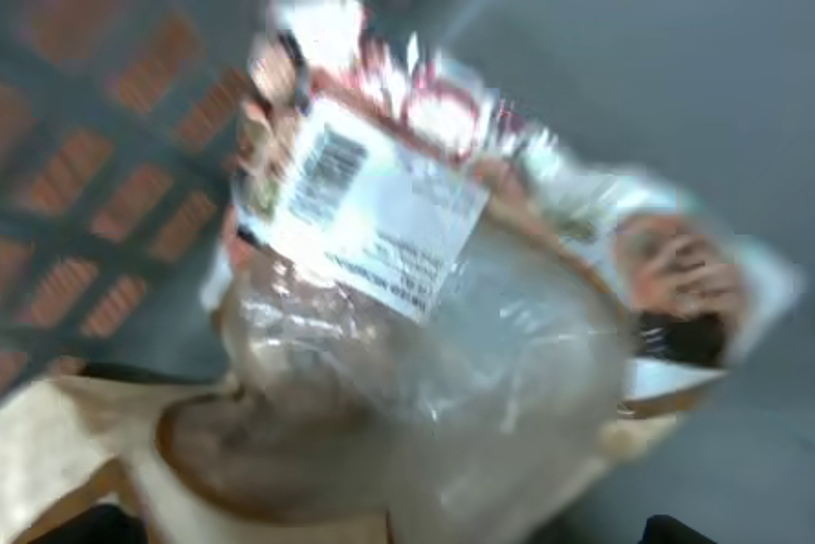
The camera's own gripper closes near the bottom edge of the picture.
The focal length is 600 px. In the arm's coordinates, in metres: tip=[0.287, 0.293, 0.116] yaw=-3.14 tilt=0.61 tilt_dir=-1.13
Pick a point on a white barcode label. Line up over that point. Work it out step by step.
White barcode label: at (376, 217)
Where the gripper would land: (448, 484)
Error right in the image ≈ -0.014 m
Error up in the image ≈ 0.065 m
Image right, in the arm's axes = (cos(yaw), sin(yaw)) = (cos(-3.14), sin(-3.14)) = (-1.000, -0.002)
Image up, in the arm's axes = (-sin(yaw), cos(yaw)) = (0.002, -1.000)
Move = error right × image right + error up × image up = -0.014 × (-1.000, -0.002) + 0.065 × (0.002, -1.000) = (0.014, -0.065) m
Goal = tip + move = (0.287, 0.293) + (0.014, -0.065) = (0.301, 0.228) m
Length of the move = √(0.014² + (-0.065)²) = 0.066 m
Lined up before the move (within 0.02 m)? 0.066 ≥ 0.02, so no
